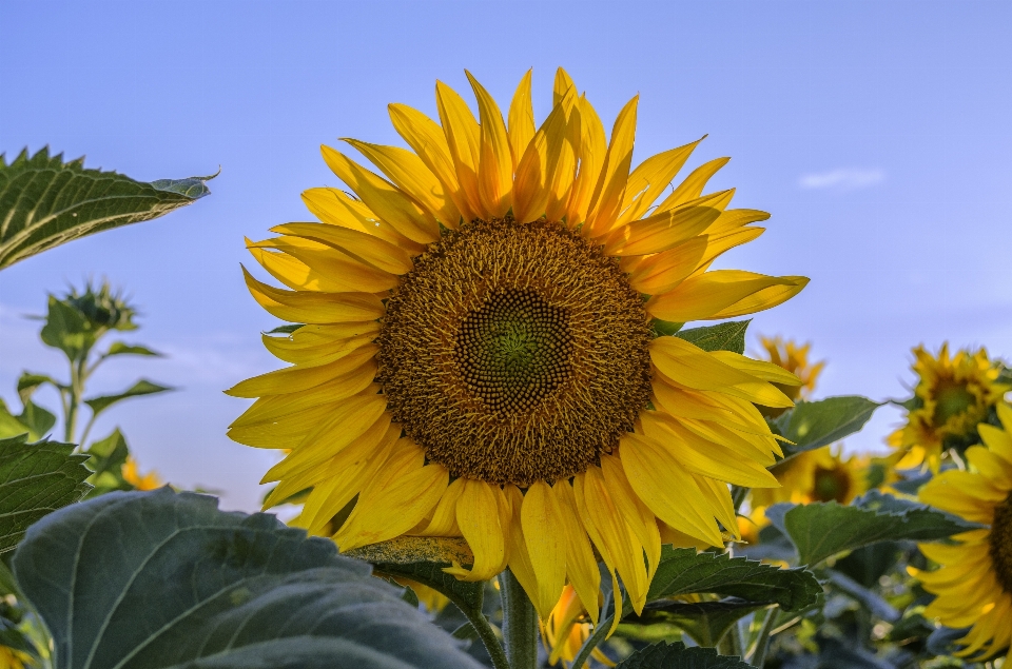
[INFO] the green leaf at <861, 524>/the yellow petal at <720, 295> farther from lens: the green leaf
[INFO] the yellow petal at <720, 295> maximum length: 8 centimetres
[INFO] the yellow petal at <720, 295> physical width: 2 centimetres
